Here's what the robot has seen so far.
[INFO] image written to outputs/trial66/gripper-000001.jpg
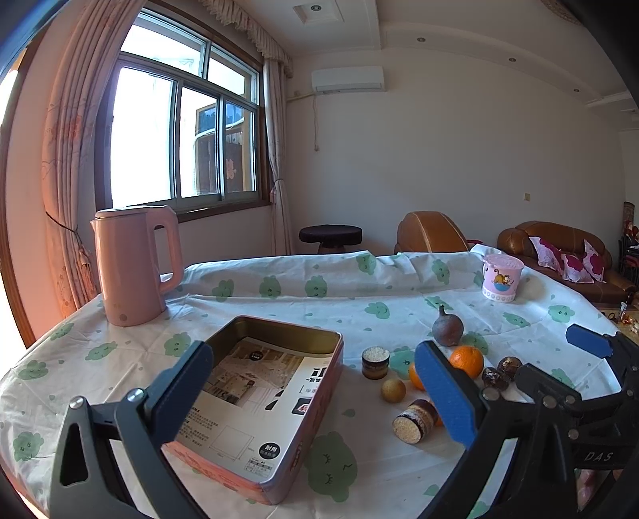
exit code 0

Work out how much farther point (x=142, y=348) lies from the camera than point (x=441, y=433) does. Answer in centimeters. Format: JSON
{"estimate_cm": 12.8}
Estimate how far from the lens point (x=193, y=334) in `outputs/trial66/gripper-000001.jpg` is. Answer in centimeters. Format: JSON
{"estimate_cm": 35.1}
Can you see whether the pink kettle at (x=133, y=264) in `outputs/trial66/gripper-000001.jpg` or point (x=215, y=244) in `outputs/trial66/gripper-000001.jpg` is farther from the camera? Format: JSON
{"estimate": "point (x=215, y=244) in `outputs/trial66/gripper-000001.jpg`"}
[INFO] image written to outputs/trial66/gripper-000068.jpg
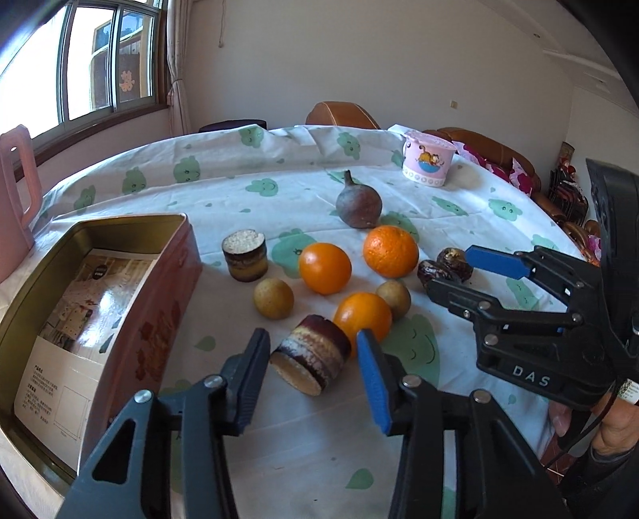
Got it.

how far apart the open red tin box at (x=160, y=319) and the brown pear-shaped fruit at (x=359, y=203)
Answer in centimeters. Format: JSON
{"estimate_cm": 19.3}
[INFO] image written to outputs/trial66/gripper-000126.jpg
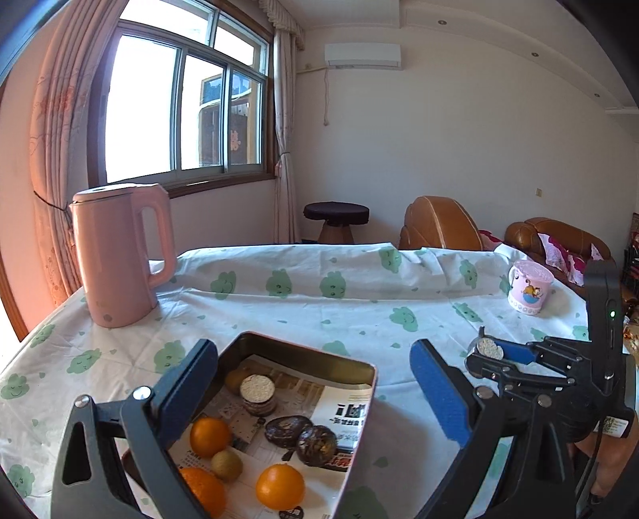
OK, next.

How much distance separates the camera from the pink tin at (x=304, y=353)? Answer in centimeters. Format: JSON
{"estimate_cm": 24.0}
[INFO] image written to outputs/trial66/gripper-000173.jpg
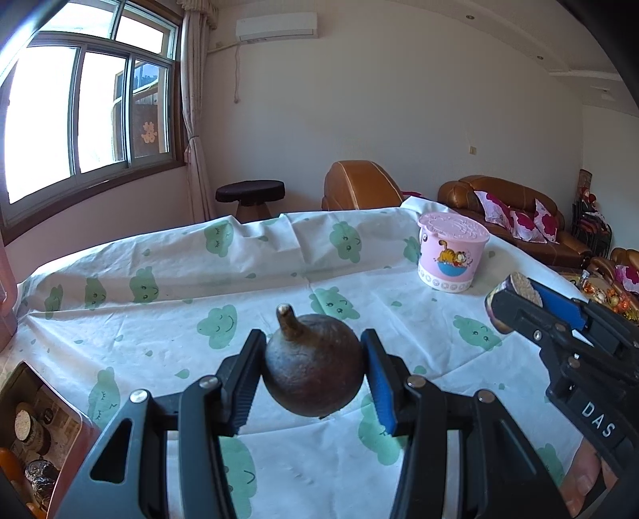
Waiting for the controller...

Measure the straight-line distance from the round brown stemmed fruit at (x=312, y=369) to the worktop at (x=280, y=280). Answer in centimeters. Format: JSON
{"estimate_cm": 22.4}
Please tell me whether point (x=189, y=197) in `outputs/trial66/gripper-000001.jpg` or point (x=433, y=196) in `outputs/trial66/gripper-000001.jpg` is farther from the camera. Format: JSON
{"estimate": "point (x=433, y=196) in `outputs/trial66/gripper-000001.jpg`"}
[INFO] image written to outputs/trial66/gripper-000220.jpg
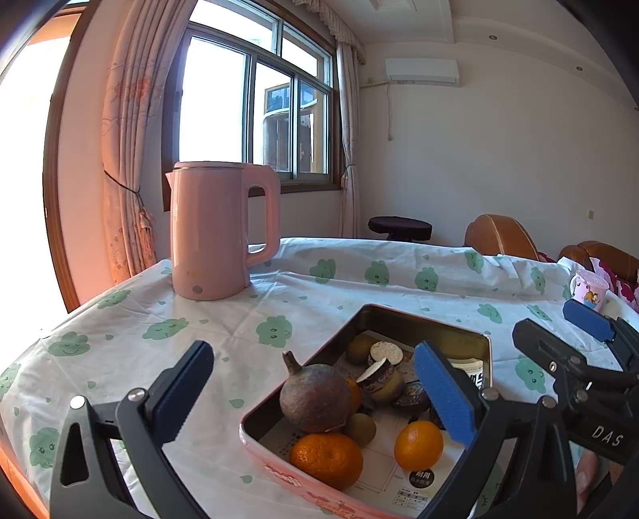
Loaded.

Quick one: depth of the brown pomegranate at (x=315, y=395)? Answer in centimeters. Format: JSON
{"estimate_cm": 13.0}
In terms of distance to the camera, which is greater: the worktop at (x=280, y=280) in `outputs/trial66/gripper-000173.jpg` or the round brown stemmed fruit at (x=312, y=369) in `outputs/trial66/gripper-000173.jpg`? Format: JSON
{"estimate": "worktop"}
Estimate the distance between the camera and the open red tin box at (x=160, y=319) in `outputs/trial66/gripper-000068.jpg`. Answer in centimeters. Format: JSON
{"estimate_cm": 12.1}
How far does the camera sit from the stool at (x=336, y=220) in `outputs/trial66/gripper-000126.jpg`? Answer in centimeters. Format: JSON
{"estimate_cm": 204.0}
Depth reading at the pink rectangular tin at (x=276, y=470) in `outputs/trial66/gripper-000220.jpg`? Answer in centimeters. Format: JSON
{"estimate_cm": 10.7}
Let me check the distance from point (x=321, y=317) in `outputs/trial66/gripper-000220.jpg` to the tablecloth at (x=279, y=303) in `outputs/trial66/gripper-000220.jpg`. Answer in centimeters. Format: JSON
{"estimate_cm": 7.1}
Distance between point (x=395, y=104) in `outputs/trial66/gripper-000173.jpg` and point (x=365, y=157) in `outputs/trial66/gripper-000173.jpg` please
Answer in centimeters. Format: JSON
{"estimate_cm": 65.8}
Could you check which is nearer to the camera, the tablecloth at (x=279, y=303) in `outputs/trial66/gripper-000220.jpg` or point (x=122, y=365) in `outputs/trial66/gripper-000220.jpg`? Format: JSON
{"estimate": "point (x=122, y=365) in `outputs/trial66/gripper-000220.jpg`"}
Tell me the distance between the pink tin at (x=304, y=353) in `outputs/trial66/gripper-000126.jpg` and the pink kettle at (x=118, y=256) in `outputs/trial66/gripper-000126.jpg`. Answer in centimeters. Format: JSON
{"estimate_cm": 30.6}
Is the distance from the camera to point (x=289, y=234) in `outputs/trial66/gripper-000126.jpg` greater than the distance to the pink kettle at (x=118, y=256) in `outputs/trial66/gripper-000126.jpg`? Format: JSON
{"estimate": true}
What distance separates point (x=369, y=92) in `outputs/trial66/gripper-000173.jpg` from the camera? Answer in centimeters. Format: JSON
{"estimate_cm": 182.4}
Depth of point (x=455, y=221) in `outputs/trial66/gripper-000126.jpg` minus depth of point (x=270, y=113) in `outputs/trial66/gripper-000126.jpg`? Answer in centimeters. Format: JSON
{"estimate_cm": -74.7}
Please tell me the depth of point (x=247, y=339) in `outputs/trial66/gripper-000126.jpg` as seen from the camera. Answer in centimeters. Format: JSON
{"estimate_cm": 25.7}
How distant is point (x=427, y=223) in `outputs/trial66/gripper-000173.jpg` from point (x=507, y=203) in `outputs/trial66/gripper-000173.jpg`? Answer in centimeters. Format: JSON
{"estimate_cm": 259.5}
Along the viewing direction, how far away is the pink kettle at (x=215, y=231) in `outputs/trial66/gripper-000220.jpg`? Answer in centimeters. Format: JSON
{"estimate_cm": 34.4}
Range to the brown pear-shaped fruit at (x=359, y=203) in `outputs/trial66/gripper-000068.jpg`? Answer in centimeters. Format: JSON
{"estimate_cm": 22.4}
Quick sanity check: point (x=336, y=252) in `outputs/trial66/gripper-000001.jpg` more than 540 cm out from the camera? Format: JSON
{"estimate": false}
